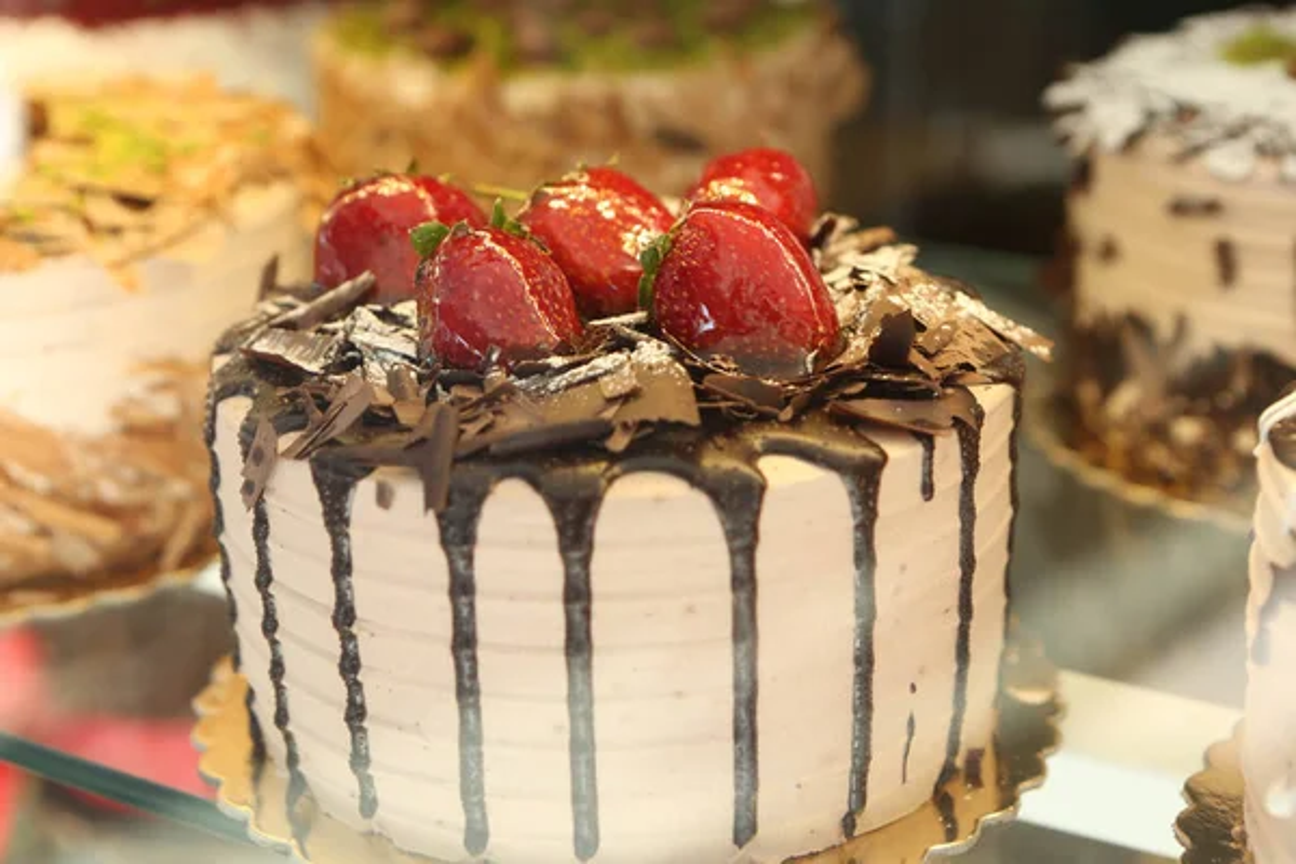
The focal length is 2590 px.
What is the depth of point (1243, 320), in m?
0.78
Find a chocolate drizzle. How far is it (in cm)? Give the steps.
Location: (275, 649)
Edge pixels: (245, 420), (301, 843)
Span in the image = √((301 − 245)² + (843 − 420)²) = 427 px
Physical span ≈ 10.3 cm
Depth = focal length × physical span ÷ span in the image = 2590 × 10.3 ÷ 427 = 62.5 cm
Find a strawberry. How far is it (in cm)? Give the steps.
Location: (741, 290)
Edge pixels: (664, 240), (834, 351)
Span in the image = √((834 − 664)² + (351 − 240)²) = 203 px
Physical span ≈ 4.6 cm
Depth = focal length × physical span ÷ span in the image = 2590 × 4.6 ÷ 203 = 58.7 cm
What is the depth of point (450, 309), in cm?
57.5
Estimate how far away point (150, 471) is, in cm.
75.7
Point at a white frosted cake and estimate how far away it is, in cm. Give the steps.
Location: (623, 545)
Edge pixels: (227, 564), (1011, 519)
Span in the image = √((1011 − 227)² + (564 − 519)²) = 785 px
Physical span ≈ 17.4 cm
Depth = focal length × physical span ÷ span in the image = 2590 × 17.4 ÷ 785 = 57.4 cm
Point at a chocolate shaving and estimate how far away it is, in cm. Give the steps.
Location: (327, 305)
Edge pixels: (273, 325), (376, 279)
Span in the image = √((376 − 273)² + (325 − 279)²) = 113 px
Physical span ≈ 2.7 cm
Depth = focal length × physical span ÷ span in the image = 2590 × 2.7 ÷ 113 = 61.9 cm
